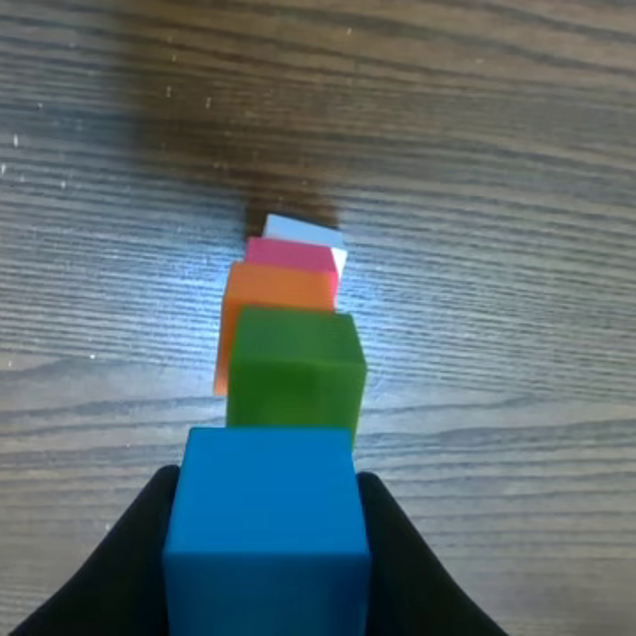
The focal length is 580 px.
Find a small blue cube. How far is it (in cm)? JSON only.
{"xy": [267, 559], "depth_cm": 6.9}
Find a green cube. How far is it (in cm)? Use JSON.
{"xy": [299, 370], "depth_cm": 11.0}
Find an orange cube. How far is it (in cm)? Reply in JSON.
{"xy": [264, 285], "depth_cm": 13.8}
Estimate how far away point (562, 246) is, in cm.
20.2
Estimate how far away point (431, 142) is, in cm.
19.0
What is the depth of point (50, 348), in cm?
21.9
